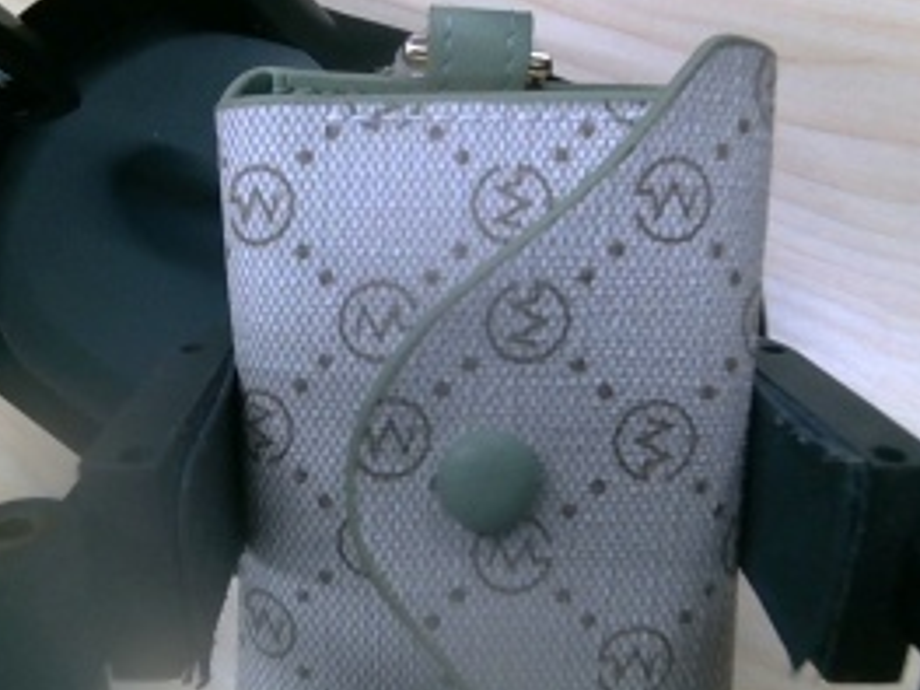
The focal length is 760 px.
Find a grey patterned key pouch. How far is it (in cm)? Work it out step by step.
Position in the image: (501, 439)
Edge pixels: (243, 381), (750, 381)
Size in the image = 750 - 243 = 507 px
Real size ≈ 5.3 cm
Distance from the camera = focal length · real size / size in the image = 760 · 5.3 / 507 = 7.9 cm
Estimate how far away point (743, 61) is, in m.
0.07
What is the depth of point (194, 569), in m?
0.07
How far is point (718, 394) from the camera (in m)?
0.08
